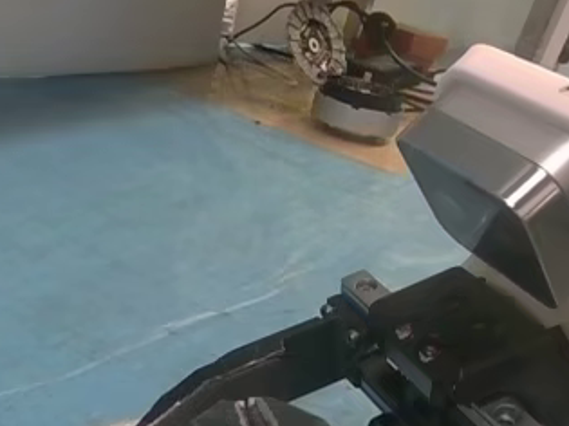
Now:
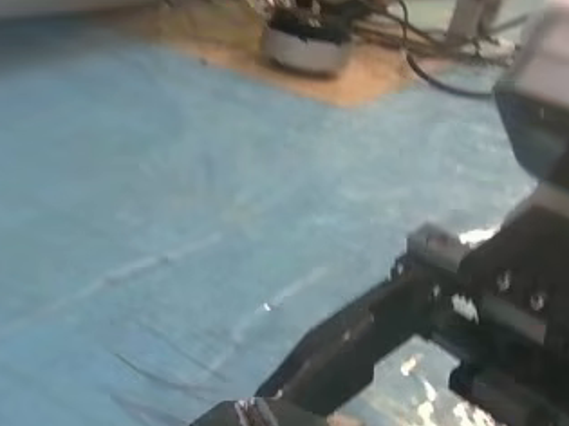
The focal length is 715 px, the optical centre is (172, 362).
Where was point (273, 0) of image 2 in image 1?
[326, 67]
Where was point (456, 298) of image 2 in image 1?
moved
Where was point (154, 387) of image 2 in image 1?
out of view
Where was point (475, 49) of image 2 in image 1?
hidden
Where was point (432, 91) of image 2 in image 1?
hidden
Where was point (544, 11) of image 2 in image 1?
moved
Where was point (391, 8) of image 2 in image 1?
[438, 77]
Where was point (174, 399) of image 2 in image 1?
out of view
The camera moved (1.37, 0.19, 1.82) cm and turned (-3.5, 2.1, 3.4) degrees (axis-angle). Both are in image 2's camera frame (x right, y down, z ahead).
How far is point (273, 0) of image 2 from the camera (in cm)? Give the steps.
In image 1: (326, 67)
Lens distortion: too large to triangulate
Depth by eye ≈ 67.9 cm
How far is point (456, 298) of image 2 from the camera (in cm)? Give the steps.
In image 1: it moved, so can't triangulate
Depth by eye ≈ 20.2 cm
